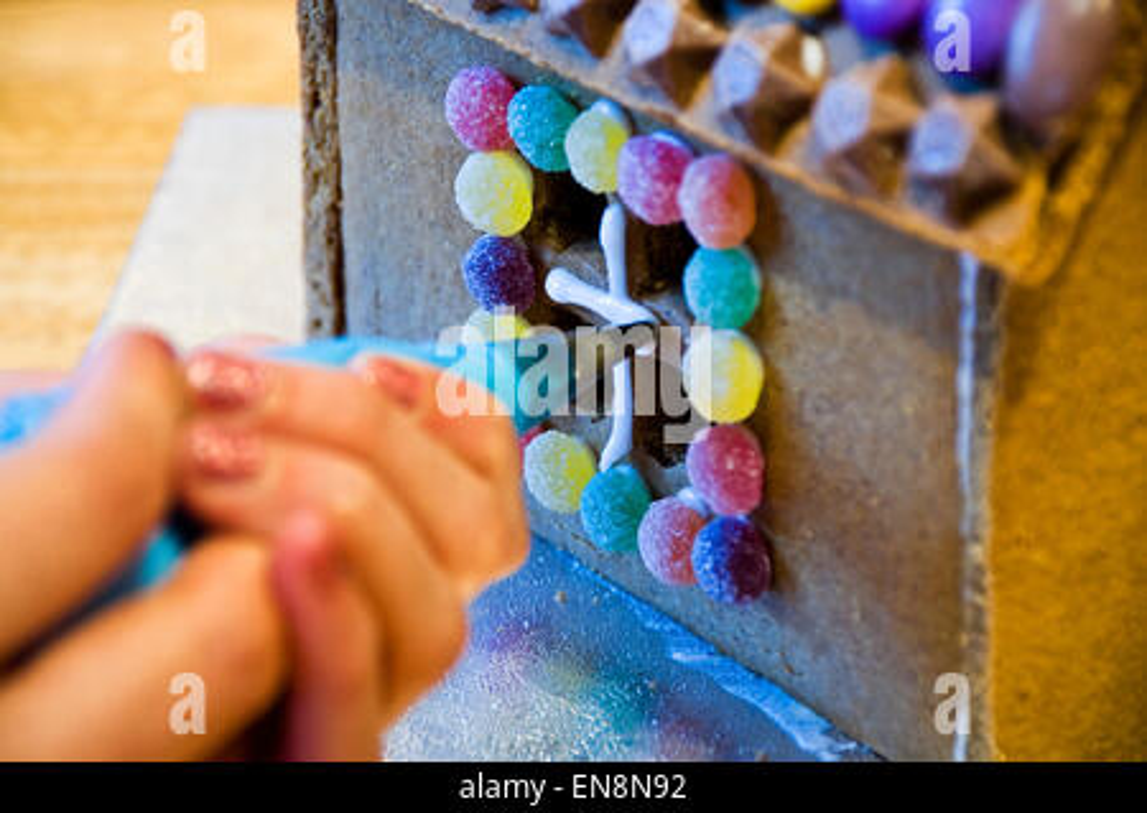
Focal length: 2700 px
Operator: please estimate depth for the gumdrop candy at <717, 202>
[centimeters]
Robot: 40.6
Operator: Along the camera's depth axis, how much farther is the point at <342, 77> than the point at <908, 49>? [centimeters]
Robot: 11.9
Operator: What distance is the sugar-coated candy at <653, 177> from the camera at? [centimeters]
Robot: 41.4
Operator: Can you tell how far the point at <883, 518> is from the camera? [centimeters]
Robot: 40.8
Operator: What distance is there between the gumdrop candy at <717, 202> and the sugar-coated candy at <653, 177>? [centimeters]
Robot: 1.4
